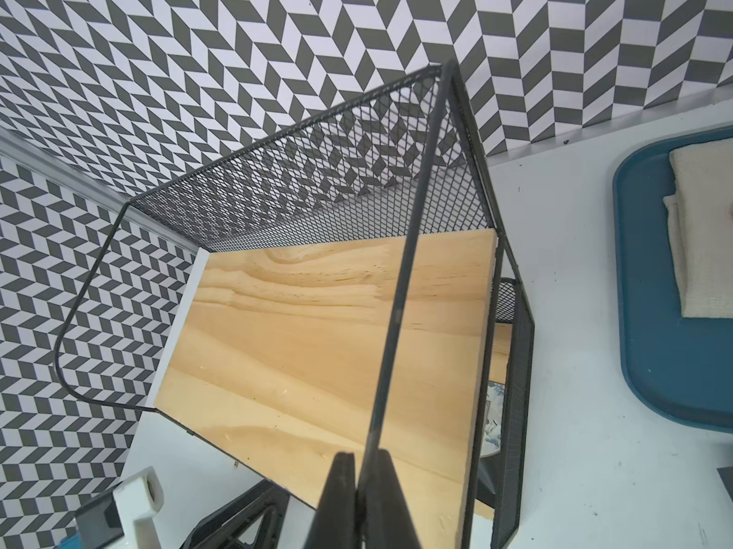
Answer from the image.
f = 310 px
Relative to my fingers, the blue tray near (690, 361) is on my right.
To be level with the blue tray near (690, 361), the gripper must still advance 12.2 centimeters.
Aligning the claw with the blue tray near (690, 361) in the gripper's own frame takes 26.3 centimeters to the right and 6.4 centimeters down.
